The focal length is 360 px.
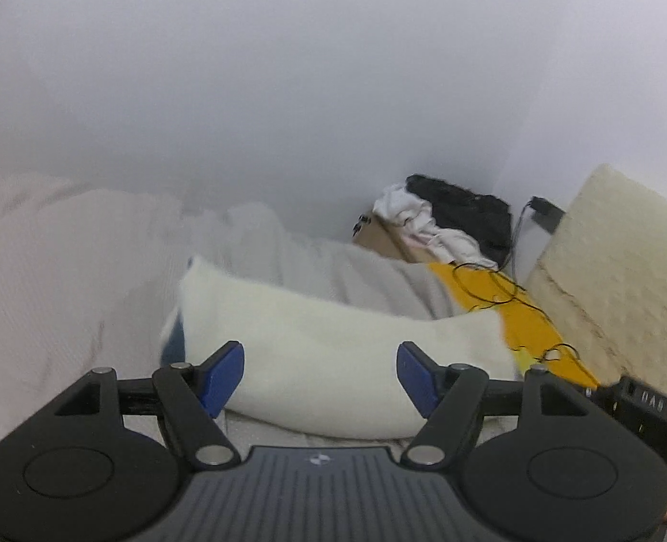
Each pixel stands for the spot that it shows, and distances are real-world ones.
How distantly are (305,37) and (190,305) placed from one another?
3.027 feet

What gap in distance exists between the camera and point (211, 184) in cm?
111.9

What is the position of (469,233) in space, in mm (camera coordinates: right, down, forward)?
(465, -126, 1154)

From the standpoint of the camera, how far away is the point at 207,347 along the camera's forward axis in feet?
1.246

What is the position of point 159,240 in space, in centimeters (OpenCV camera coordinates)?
(-31.5, -5.4, 59.5)

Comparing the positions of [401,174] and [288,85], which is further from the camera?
[401,174]

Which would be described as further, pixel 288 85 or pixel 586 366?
pixel 288 85

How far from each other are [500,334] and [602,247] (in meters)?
0.522

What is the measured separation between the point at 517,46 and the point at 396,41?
0.501m

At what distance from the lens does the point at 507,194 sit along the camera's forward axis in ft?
4.163

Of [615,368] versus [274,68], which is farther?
[274,68]

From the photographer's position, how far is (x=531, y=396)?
0.257 feet

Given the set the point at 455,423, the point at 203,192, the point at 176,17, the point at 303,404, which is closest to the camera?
the point at 455,423

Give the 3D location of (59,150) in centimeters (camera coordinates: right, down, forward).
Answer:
(-95.7, -42.2, 92.8)

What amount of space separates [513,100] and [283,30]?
87.7 centimetres

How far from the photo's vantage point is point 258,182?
1149 mm

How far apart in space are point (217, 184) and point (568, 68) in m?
1.382

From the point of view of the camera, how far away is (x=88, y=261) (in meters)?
0.481

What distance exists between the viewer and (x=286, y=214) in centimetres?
122.7

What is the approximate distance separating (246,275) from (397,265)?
0.349m

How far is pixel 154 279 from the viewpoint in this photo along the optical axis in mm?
517

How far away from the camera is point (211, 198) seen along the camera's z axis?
1144 mm

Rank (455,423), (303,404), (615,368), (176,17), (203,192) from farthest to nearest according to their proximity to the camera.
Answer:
1. (203,192)
2. (176,17)
3. (615,368)
4. (303,404)
5. (455,423)
